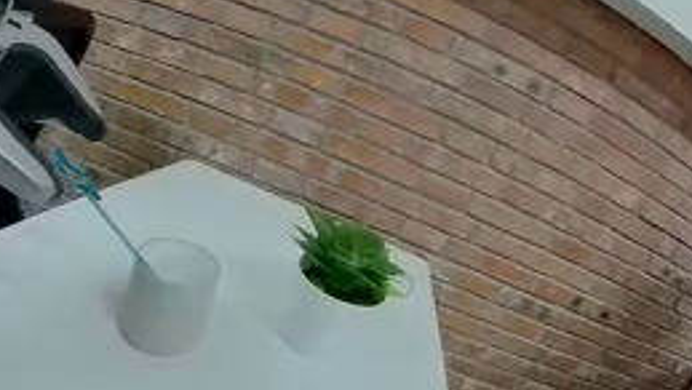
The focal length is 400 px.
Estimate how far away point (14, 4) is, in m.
0.441
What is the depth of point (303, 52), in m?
0.832
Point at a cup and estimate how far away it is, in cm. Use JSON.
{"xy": [164, 311], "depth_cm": 36.1}
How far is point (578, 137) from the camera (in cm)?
83.2
